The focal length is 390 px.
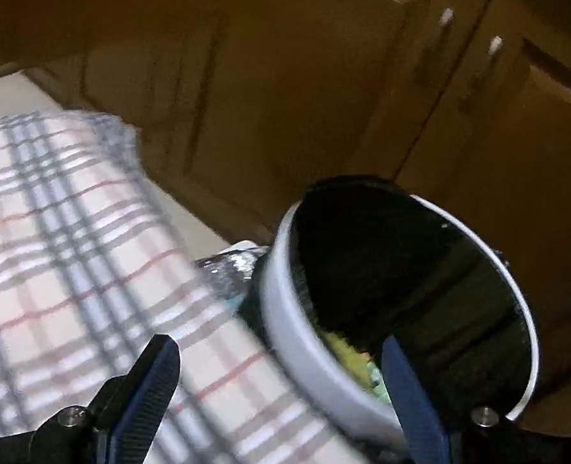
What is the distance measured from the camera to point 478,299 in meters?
0.298

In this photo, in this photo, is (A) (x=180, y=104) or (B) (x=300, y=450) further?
(A) (x=180, y=104)

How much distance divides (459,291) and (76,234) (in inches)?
11.69

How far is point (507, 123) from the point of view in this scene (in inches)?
17.45

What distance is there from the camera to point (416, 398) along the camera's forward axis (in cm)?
8.5

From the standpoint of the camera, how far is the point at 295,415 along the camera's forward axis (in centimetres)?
16.9

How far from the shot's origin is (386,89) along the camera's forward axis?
51.7 cm

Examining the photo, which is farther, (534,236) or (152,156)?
(152,156)

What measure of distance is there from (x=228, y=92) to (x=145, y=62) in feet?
0.794

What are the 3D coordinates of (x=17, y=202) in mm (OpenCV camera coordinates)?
(-176, -20, 215)

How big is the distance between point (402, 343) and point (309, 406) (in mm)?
90

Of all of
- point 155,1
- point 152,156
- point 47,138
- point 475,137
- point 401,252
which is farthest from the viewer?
point 152,156

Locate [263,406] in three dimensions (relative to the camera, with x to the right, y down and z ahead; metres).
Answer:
(-0.010, 0.081, 0.170)

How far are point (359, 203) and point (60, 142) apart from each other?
0.768ft

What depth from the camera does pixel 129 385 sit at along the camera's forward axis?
0.278ft

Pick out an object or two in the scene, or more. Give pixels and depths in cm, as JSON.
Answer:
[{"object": "plaid-covered table", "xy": [53, 267], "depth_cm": 19.4}, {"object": "black liner", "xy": [401, 304], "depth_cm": 34.9}]

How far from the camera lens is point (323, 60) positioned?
21.57 inches

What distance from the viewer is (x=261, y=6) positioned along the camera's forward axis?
21.80 inches
